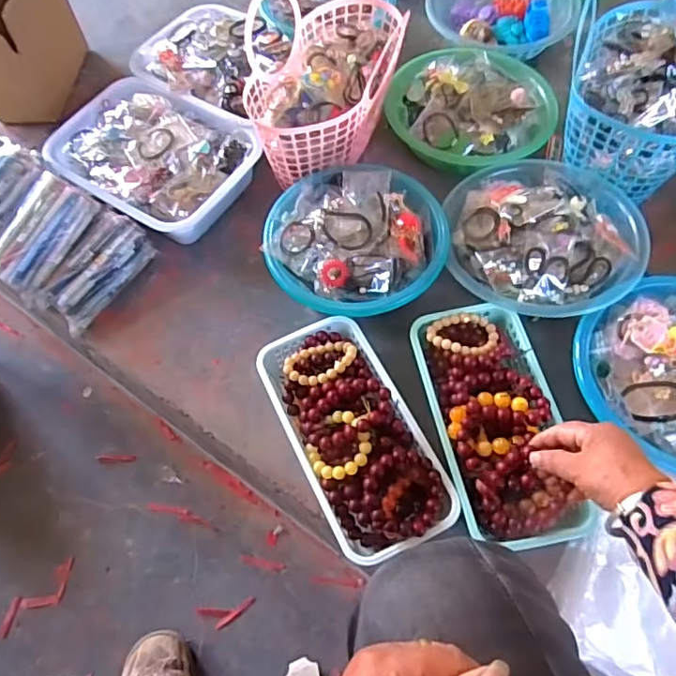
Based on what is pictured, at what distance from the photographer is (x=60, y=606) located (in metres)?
0.74

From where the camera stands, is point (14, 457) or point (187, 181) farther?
point (14, 457)

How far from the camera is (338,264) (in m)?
0.66

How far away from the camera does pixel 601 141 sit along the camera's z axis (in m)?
0.69

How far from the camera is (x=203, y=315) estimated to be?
740 mm

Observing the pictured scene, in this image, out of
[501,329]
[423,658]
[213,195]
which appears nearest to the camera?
[423,658]

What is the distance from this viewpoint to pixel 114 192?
74.8 cm

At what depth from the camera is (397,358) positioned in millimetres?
686

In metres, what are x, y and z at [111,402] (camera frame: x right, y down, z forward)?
(-0.361, 0.103, 0.871)

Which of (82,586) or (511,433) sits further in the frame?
(82,586)

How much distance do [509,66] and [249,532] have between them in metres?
0.79

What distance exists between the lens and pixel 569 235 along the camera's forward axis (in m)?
0.68

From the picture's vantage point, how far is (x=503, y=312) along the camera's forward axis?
0.67m

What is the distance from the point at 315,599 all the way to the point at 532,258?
20.43 inches

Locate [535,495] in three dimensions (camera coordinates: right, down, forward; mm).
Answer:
(198, 158, 572)

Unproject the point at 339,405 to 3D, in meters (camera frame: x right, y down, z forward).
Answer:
(0.002, 0.073, 0.603)

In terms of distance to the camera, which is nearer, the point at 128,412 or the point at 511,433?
the point at 511,433

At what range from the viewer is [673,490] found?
0.42 metres

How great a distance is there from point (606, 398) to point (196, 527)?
560mm

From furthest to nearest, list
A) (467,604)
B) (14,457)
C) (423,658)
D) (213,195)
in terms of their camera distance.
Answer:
(14,457), (213,195), (467,604), (423,658)

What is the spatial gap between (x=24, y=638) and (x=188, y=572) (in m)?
0.23

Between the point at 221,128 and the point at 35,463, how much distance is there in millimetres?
573

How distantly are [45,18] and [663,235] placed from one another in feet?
3.20
